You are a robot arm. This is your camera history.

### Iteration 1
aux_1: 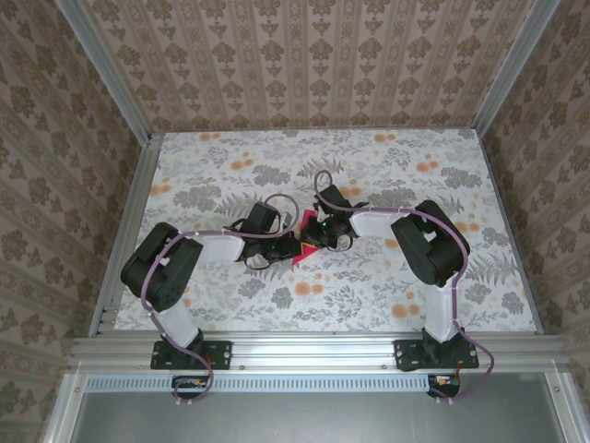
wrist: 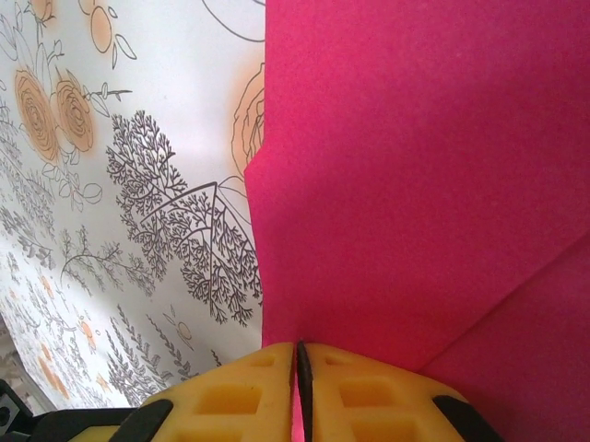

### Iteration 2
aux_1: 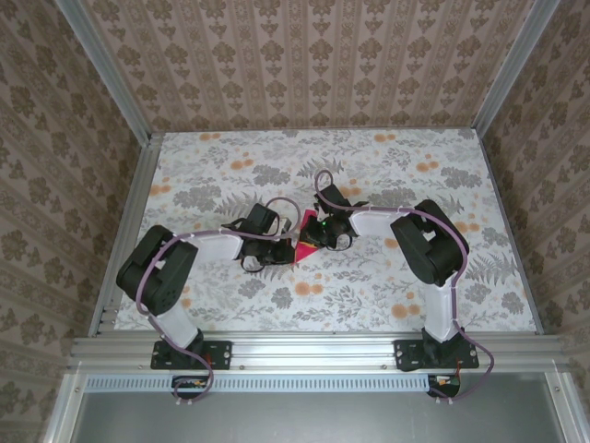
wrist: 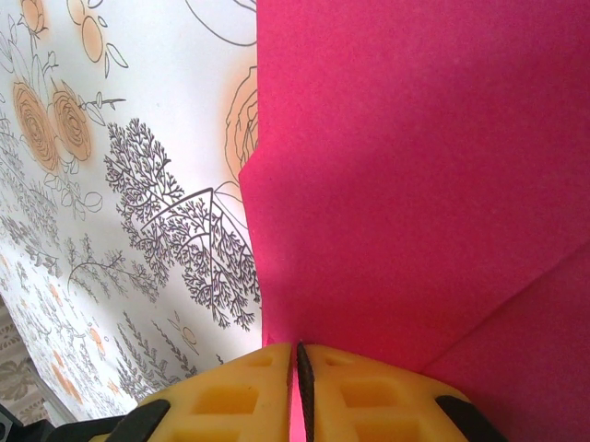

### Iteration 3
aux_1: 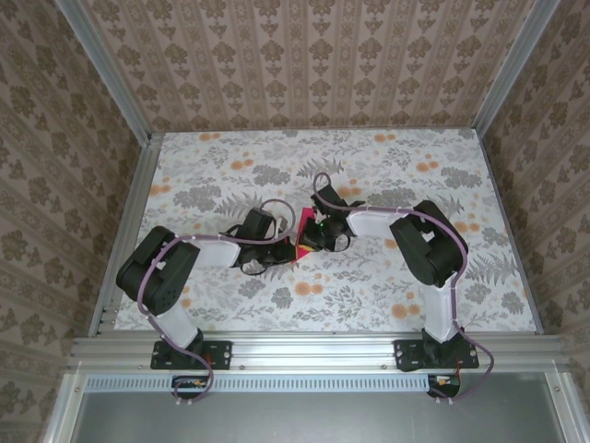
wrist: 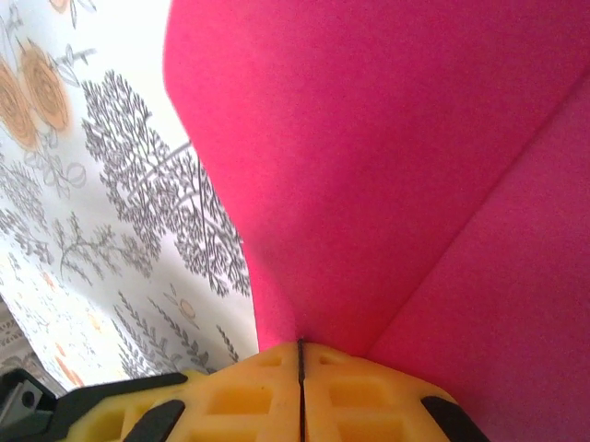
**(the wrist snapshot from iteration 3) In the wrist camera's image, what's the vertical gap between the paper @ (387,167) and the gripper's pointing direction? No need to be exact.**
54 mm up

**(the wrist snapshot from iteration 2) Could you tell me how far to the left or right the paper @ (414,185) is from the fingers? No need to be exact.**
18 mm to the right

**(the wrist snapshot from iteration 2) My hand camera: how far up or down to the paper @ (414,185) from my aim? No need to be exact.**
52 mm up

